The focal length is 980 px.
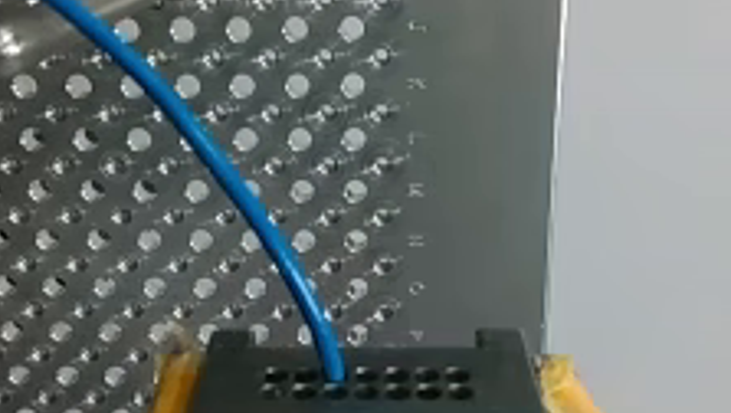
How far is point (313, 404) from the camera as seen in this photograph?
0.115m

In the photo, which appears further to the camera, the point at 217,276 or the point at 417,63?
the point at 217,276

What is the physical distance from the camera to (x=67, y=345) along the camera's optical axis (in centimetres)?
39.7

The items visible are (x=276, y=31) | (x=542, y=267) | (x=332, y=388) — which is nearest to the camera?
(x=332, y=388)

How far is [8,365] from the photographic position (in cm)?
40.1

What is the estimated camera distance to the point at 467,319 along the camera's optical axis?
0.383 m

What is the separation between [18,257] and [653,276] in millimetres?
248

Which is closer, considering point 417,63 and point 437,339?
point 417,63

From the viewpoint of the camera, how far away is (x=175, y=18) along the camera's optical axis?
1.150 ft

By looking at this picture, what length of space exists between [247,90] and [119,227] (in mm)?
75

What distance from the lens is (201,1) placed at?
34.7cm

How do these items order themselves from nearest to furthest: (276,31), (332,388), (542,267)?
1. (332,388)
2. (276,31)
3. (542,267)

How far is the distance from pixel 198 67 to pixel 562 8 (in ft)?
0.423

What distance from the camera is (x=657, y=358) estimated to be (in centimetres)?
39.6

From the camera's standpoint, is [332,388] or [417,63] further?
[417,63]

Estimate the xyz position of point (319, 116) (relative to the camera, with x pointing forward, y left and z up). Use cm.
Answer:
(36.0, 1.7, 3.3)

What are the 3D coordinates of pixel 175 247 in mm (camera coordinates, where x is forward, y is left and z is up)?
(379, 73, -16)

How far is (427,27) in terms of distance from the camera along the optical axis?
1.137ft

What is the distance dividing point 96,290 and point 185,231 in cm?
4.6

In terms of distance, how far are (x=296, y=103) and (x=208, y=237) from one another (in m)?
0.065

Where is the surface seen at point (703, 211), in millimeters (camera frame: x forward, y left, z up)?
(374, -127, -2)

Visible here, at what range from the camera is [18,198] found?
0.376 metres
